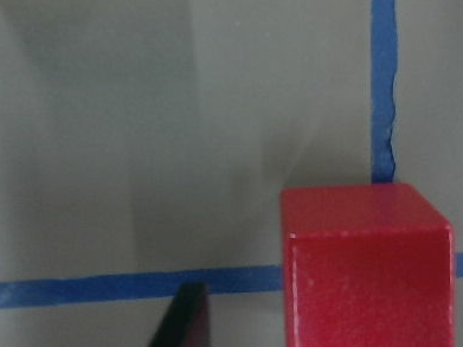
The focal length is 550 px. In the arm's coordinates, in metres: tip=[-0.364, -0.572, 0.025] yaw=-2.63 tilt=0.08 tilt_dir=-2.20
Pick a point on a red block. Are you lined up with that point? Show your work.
Red block: pixel (366, 282)
Where the gripper would land: (352, 297)
Offset right in the picture ≈ 0.004 m
Offset up in the picture ≈ 0.005 m
Picture right, in the arm's axes = (cos(yaw), sin(yaw)) = (cos(-2.63), sin(-2.63)) = (-0.872, -0.490)
Picture up, in the arm's axes = (-sin(yaw), cos(yaw)) = (0.490, -0.872)
Move = offset right × picture right + offset up × picture up = 0.004 × (-0.872, -0.490) + 0.005 × (0.490, -0.872) = (-0.001, -0.006) m
Target = tip + move = (-0.364, -0.572) + (-0.001, -0.006) = (-0.365, -0.578) m
Distance to move = √((-0.001)² + (-0.006)²) = 0.006 m
Lined up (within 0.02 m)? 0.006 < 0.02, so yes
